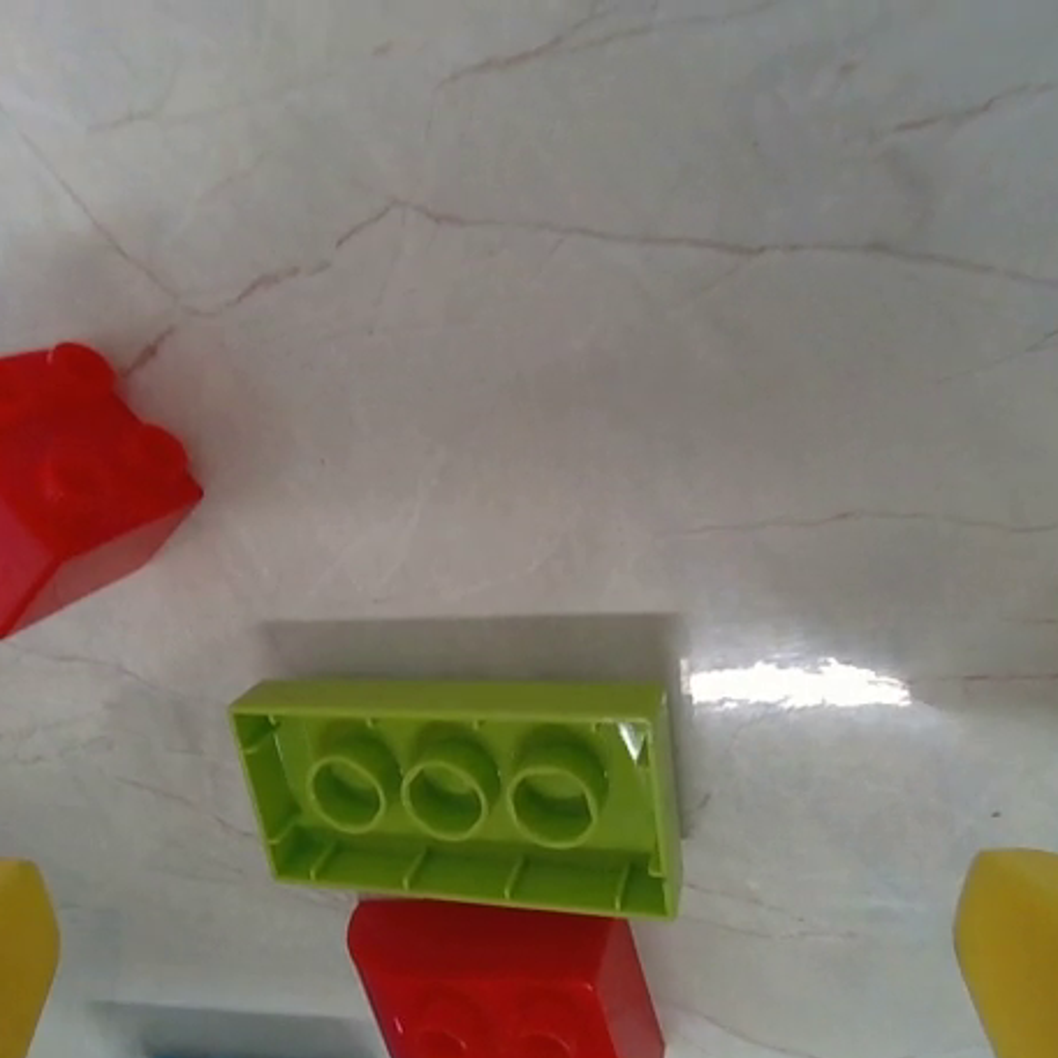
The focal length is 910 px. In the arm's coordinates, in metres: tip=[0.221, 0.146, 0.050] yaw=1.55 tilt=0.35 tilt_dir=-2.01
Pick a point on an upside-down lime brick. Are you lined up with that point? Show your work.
Upside-down lime brick: at (464, 795)
Spot straight below the gripper: (574, 749)
Gap right in the picture: about -0.017 m
Gap up in the picture: about -0.013 m
Picture right, in the arm's axes = (cos(yaw), sin(yaw)) = (cos(1.55), sin(1.55)) = (0.021, 1.000)
Picture up, in the arm's axes = (-sin(yaw), cos(yaw)) = (-1.000, 0.021)
Move = gap right * picture right + gap up * picture up = -0.017 * (0.021, 1.000) + (-0.013) * (-1.000, 0.021) = (0.013, -0.017) m
Target = tip + move = (0.221, 0.146) + (0.013, -0.017) = (0.234, 0.129) m
Distance to move = sqrt(0.013^2 + (-0.017)^2) = 0.021 m
Lined up (within 0.02 m)? 0.021 >= 0.02, so no
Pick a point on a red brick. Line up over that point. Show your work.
Red brick: at (505, 1008)
Spot straight below the gripper: (574, 749)
Gap right in the picture: about -0.007 m
Gap up in the picture: about -0.040 m
Picture right, in the arm's axes = (cos(yaw), sin(yaw)) = (cos(1.55), sin(1.55)) = (0.021, 1.000)
Picture up, in the arm's axes = (-sin(yaw), cos(yaw)) = (-1.000, 0.021)
Move = gap right * picture right + gap up * picture up = -0.007 * (0.021, 1.000) + (-0.040) * (-1.000, 0.021) = (0.040, -0.008) m
Target = tip + move = (0.221, 0.146) + (0.040, -0.008) = (0.261, 0.138) m
Distance to move = sqrt(0.040^2 + (-0.008)^2) = 0.041 m
Lined up already (within 0.02 m)? 0.041 >= 0.02, so no
